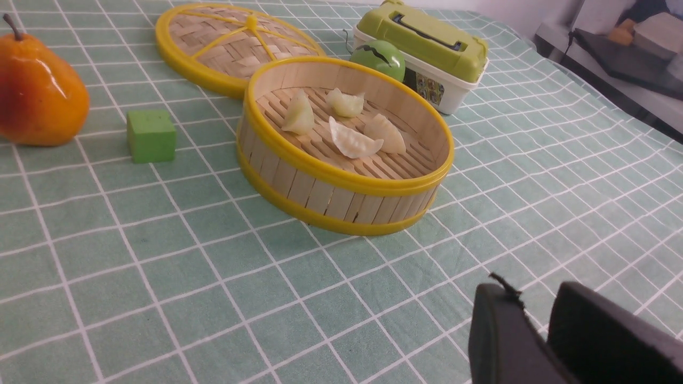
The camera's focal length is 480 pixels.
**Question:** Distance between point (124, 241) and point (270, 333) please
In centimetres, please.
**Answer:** My estimate is 14cm.

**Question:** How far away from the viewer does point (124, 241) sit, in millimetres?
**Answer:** It's about 383mm away.

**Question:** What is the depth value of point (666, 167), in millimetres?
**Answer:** Maybe 863mm.

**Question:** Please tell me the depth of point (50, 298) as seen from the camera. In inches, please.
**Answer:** Close to 13in.

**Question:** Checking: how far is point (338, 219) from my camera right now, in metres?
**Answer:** The camera is 0.45m from point (338, 219).

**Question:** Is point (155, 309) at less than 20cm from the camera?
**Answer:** no

